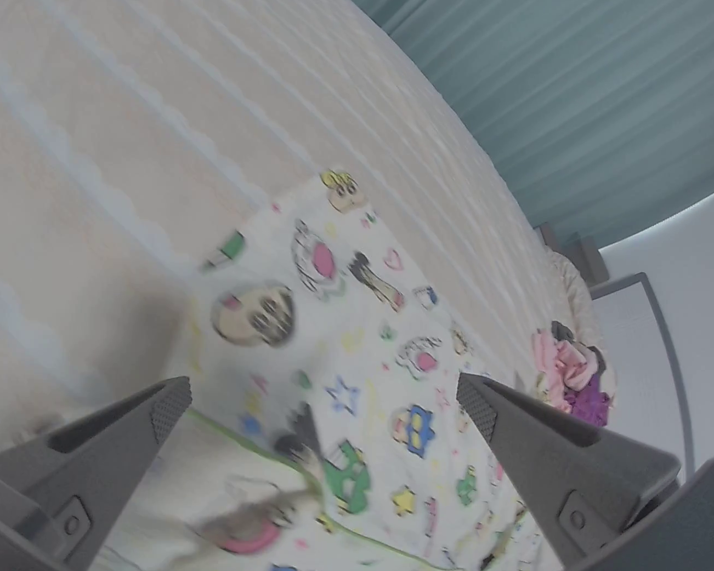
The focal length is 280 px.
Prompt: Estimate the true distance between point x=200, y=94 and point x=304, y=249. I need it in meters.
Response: 0.155 meters

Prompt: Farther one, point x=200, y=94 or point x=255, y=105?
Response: Point x=255, y=105

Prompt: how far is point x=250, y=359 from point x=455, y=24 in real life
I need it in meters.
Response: 1.378 meters

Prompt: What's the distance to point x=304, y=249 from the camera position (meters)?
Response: 0.197 meters

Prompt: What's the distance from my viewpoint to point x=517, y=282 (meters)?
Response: 0.614 meters

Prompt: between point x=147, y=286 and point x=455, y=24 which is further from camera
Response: Point x=455, y=24

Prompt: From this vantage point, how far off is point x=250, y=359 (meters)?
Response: 0.148 meters

